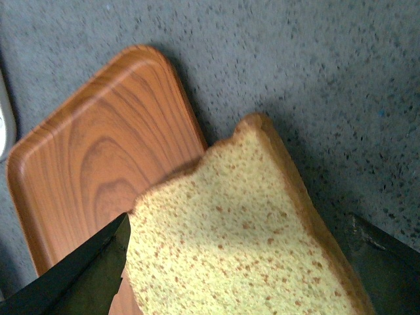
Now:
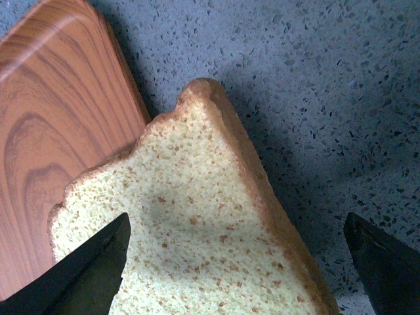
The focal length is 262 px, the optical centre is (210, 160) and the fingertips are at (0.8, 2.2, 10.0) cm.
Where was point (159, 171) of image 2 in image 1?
[218, 185]
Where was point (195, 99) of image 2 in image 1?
[249, 129]
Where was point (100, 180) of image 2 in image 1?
[166, 192]
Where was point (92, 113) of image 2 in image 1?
[156, 137]
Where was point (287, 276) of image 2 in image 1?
[325, 273]
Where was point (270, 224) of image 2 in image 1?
[310, 229]
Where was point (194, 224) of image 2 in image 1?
[246, 229]
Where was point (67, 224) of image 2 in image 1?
[135, 228]
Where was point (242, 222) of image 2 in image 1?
[287, 227]
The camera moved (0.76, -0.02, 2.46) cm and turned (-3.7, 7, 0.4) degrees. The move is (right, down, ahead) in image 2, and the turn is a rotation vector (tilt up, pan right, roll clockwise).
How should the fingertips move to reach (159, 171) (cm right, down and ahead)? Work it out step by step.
Match in image 1: (218, 185)
Lens distortion: small
Without the rotation = (218, 185) rotated by (3.7, -7, -0.4) degrees = (186, 168)
Parallax in x = 186 - 159 = 27 px
Pixels from centre = 186 - 210 = -24 px
Depth = (focal length × move right - pixels from centre × move ahead) / parallax = (262 × 0.76 - (-24) × 2.46) / 27 = (199.12 - (-59.04)) / 27 = 258.16 / 27 = 9.6 cm
Right of the camera = (x - centre x) × depth / focal length = (159 - 210) × 9.6 / 262 = -1.9 cm
Down from the camera = (y - centre y) × depth / focal length = (171 - 160) × 9.6 / 262 = 0.4 cm
Offset = (right, down, depth) - fingertips = (-1.9, 0.4, 9.6) - (0.8, 2.2, 10.0) = (-2.7, -1.8, -0.4) cm
Would closing now pinch that exact spot? maybe
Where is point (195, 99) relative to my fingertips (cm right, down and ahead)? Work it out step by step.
Match in image 1: (249, 129)
Lens distortion: small
Without the rotation = (249, 129) rotated by (3.7, -7, -0.4) degrees = (217, 112)
Parallax in x = 217 - 195 = 22 px
Pixels from centre = 217 - 210 = 7 px
Depth = (focal length × move right - pixels from centre × move ahead) / parallax = (262 × 0.76 - 7 × 2.46) / 22 = (199.12 - 17.22) / 22 = 181.9 / 22 = 8.3 cm
Right of the camera = (x - centre x) × depth / focal length = (195 - 210) × 8.3 / 262 = -0.5 cm
Down from the camera = (y - centre y) × depth / focal length = (99 - 160) × 8.3 / 262 = -1.9 cm
Offset = (right, down, depth) - fingertips = (-0.5, -1.9, 8.3) - (0.8, 2.2, 10.0) = (-1.3, -4.1, -1.7) cm
Would closing now pinch that exact spot? no
